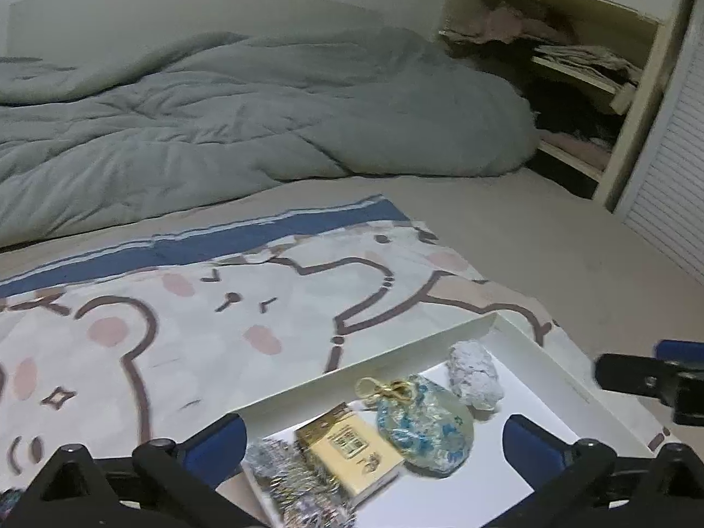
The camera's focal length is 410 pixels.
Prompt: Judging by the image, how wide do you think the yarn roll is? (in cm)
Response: Looks like 4.9 cm.

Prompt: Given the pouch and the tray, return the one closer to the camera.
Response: Looks like the pouch.

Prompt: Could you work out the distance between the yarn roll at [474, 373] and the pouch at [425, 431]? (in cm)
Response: About 8.1 cm, straight-line.

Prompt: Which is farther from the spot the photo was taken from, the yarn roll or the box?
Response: That's the yarn roll.

